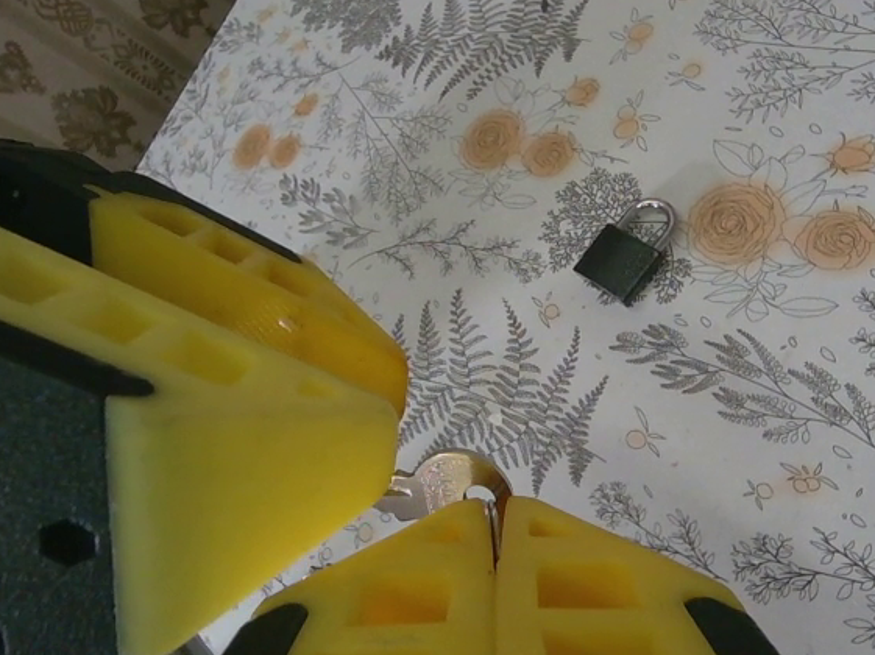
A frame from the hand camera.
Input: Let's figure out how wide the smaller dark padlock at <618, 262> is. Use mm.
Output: 30 millimetres
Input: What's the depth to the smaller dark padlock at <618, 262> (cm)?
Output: 27.6 centimetres
